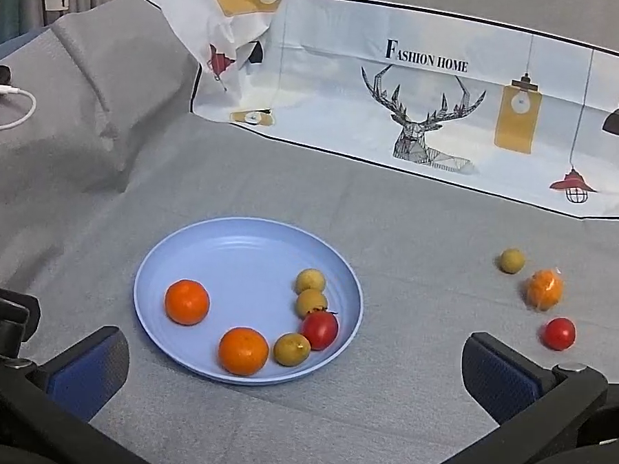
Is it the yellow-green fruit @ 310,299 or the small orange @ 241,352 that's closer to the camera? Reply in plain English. The small orange is the nearer one.
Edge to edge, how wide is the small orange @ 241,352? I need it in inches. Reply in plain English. Around 1.5 inches, I'd say.
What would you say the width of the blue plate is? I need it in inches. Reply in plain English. 7.7 inches
